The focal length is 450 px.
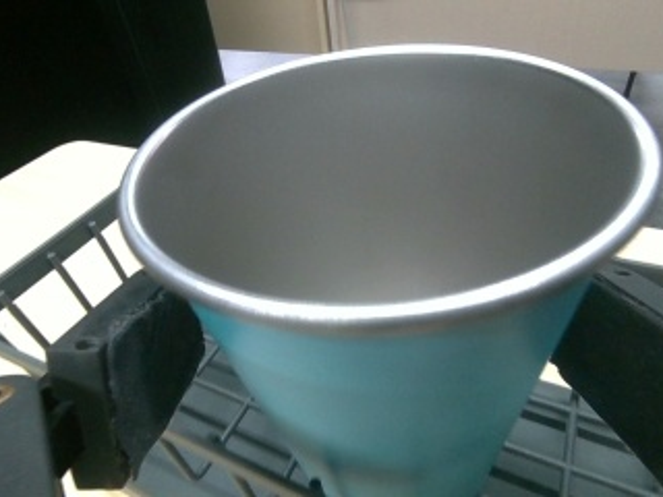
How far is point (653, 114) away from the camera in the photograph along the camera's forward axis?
5.219 ft

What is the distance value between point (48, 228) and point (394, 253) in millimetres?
340

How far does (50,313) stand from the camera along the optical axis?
0.28 m

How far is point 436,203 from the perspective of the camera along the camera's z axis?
0.327 ft

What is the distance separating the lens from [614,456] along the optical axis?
0.486ft

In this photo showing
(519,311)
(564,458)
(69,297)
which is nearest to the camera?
(519,311)

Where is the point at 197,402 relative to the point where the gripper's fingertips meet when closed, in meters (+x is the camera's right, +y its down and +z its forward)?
(-0.067, 0.060, 0.082)

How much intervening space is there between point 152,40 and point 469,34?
87.7cm

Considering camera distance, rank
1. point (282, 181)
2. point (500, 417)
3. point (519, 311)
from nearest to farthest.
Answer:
point (519, 311)
point (500, 417)
point (282, 181)

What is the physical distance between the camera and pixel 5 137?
38.93 inches

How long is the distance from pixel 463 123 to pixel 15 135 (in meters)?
1.20

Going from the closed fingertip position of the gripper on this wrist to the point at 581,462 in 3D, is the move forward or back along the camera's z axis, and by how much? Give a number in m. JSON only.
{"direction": "forward", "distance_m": 0.036}

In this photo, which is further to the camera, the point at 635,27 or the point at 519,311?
the point at 635,27

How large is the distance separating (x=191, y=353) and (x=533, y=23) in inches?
55.20

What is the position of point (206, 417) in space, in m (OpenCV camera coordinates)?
(-0.053, 0.071, 0.190)

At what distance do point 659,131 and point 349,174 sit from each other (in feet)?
6.00

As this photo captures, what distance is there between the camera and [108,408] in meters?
0.06

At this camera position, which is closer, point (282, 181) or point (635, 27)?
point (282, 181)

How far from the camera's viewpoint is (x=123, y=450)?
6.6 centimetres

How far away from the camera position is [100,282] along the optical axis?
0.30 metres

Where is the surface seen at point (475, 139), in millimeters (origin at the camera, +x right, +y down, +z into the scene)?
(28, -21, 87)

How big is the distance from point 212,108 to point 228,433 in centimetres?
14.3

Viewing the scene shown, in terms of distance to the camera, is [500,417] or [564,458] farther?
[564,458]

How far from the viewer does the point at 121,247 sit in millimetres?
326

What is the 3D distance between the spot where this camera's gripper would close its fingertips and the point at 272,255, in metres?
0.03

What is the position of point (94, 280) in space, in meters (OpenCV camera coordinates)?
(-0.159, 0.022, 0.302)

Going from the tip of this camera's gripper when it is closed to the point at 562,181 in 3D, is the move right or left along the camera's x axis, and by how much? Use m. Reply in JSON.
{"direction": "right", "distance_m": 0.028}
